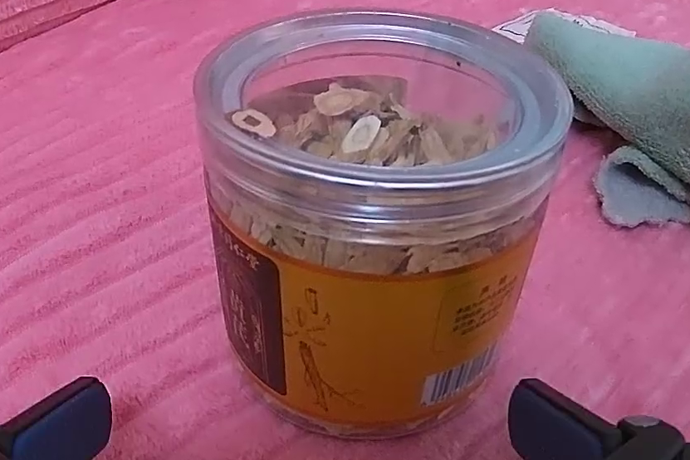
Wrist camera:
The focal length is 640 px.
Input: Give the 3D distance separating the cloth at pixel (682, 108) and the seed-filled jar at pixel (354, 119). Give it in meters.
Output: 0.150 meters
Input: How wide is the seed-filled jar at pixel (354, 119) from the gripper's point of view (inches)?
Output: 3.0 inches
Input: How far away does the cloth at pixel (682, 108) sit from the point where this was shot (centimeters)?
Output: 21.7 centimeters
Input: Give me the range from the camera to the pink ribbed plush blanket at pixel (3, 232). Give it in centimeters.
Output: 24.1 centimeters
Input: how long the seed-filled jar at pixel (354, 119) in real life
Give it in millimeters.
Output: 117 millimeters
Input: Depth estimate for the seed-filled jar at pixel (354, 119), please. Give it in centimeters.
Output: 15.6 centimeters
